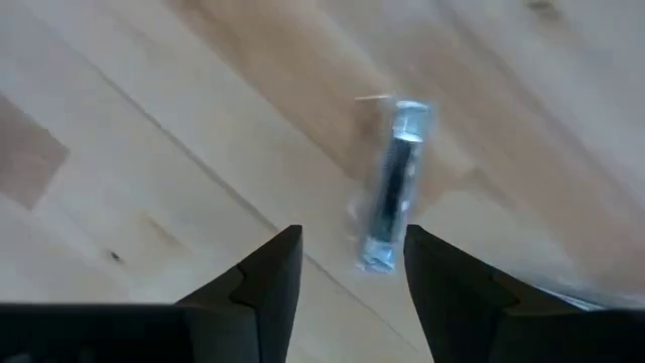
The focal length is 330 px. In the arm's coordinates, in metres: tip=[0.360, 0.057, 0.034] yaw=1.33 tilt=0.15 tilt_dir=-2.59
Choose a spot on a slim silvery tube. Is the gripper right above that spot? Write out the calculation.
Slim silvery tube: pixel (392, 187)
Going straight down, the gripper lands at: (355, 198)
Offset right in the image ≈ 0.016 m
Offset up in the image ≈ 0.006 m
Image right, in the arm's axes = (cos(yaw), sin(yaw)) = (cos(1.33), sin(1.33)) = (0.238, 0.971)
Image up, in the arm's axes = (-sin(yaw), cos(yaw)) = (-0.971, 0.238)
Move = offset right · image right + offset up · image up = 0.016 · (0.238, 0.971) + 0.006 · (-0.971, 0.238) = (-0.002, 0.017) m
New position = tip + move = (0.360, 0.057) + (-0.002, 0.017) = (0.358, 0.074) m
Distance to move = √((-0.002)² + 0.017²) = 0.017 m
Lined up (within 0.02 m)? 0.017 < 0.02, so yes
